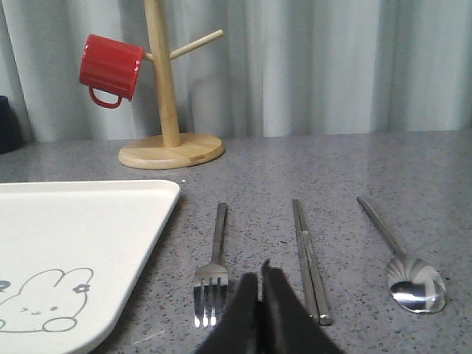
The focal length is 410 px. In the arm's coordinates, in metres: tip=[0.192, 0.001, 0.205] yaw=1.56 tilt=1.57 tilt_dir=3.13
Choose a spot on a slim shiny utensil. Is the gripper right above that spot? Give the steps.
Slim shiny utensil: at (417, 288)
Spot straight below the gripper: below the picture
Error right in the picture ≈ 0.096 m
Error up in the picture ≈ 0.133 m
Picture right, in the arm's axes = (cos(yaw), sin(yaw)) = (cos(1.56), sin(1.56)) = (0.011, 1.000)
Picture up, in the arm's axes = (-sin(yaw), cos(yaw)) = (-1.000, 0.011)
Move = error right * picture right + error up * picture up = 0.096 * (0.011, 1.000) + 0.133 * (-1.000, 0.011) = (-0.132, 0.097) m
New position = tip + move = (0.192, 0.001) + (-0.132, 0.097) = (0.060, 0.098) m
Length of the move = sqrt((-0.132)^2 + 0.097^2) = 0.164 m
Lined up (within 0.02 m)? 0.164 >= 0.02, so no
